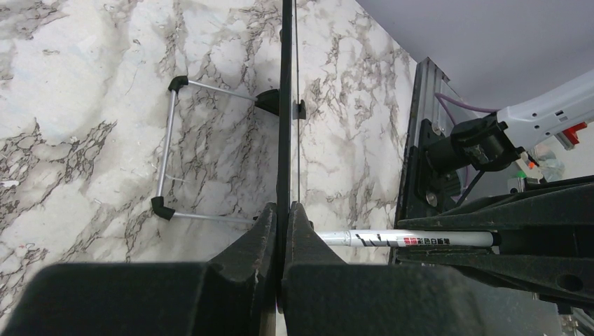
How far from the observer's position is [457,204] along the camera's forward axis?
0.59 metres

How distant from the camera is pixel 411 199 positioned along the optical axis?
49.8 centimetres

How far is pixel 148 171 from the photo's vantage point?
287 mm

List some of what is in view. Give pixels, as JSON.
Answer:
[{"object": "wire stand", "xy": [165, 156]}]

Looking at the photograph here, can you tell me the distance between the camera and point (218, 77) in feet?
1.22

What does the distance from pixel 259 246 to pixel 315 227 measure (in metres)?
0.29

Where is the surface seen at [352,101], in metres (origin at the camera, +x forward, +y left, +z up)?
(0.517, -0.089, 0.119)

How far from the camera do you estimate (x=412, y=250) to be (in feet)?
0.60

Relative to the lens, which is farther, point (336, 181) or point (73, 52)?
point (336, 181)

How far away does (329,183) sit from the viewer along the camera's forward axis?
1.372 feet

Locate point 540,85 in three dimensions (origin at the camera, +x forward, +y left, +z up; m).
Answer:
(0.717, -0.575, 0.207)

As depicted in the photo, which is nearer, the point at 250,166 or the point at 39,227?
the point at 39,227

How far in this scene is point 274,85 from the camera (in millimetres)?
424

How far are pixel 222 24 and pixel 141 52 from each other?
0.13 meters

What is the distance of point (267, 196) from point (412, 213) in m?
0.26

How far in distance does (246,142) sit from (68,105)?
173mm

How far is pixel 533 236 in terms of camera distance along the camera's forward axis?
179 mm

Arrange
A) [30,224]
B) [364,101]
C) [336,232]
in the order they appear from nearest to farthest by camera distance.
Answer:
[336,232] < [30,224] < [364,101]
